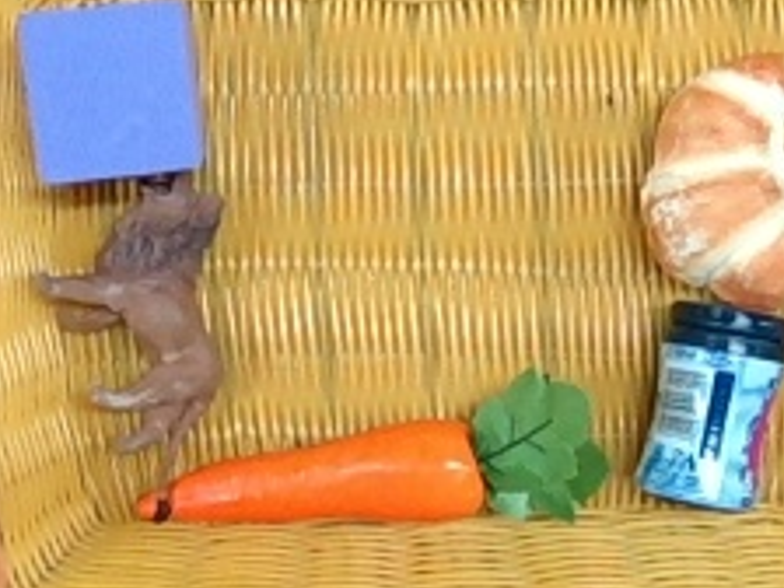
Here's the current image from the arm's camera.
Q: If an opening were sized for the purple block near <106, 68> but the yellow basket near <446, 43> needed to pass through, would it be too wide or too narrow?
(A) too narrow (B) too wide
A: (A)
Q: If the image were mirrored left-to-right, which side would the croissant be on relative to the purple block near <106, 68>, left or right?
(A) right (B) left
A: (B)
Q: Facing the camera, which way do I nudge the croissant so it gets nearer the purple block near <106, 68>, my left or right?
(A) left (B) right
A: (B)
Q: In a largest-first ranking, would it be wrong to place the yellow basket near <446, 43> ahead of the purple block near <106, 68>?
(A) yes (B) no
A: (B)
